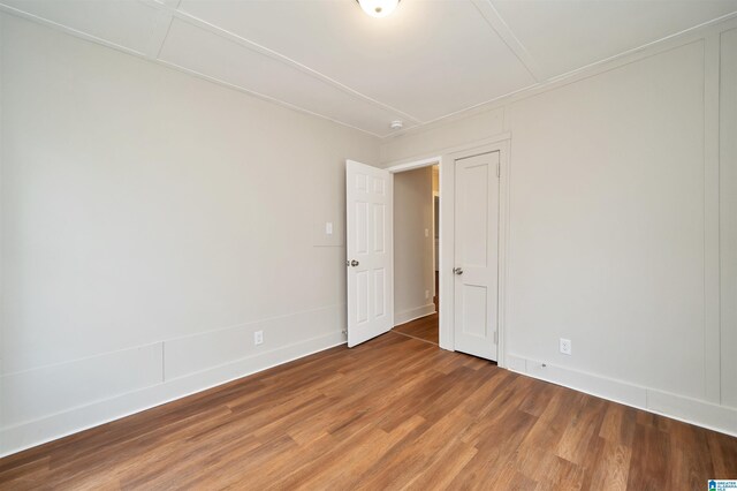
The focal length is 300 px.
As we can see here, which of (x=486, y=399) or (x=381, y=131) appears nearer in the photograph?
(x=486, y=399)

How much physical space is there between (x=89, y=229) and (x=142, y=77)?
117 centimetres

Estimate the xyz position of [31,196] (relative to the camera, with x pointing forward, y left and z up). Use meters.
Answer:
(1.86, 2.08, 0.30)

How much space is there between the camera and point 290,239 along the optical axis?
312 centimetres

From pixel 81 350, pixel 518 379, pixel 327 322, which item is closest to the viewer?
pixel 81 350

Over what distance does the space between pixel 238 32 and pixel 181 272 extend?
180 cm

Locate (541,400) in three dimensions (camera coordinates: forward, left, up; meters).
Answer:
(2.32, -1.34, -1.19)

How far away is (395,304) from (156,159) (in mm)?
3156

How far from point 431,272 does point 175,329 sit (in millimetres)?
3499

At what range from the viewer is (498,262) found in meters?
2.94

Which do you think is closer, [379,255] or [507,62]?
[507,62]

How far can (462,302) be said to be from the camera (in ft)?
10.7

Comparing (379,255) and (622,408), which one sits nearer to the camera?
(622,408)

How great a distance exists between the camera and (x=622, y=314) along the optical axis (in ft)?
7.50

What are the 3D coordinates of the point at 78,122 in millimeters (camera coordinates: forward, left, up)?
(1997, 1925, 815)

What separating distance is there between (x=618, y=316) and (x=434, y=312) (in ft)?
9.05

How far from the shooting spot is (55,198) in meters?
1.92

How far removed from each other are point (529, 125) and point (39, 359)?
403 centimetres

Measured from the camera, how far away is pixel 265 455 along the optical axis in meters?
1.76

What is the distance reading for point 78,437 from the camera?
194 cm

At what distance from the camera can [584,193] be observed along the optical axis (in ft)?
8.00

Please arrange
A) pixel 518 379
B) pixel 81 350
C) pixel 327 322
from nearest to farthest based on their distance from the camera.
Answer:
pixel 81 350 → pixel 518 379 → pixel 327 322

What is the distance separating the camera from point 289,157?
311 cm
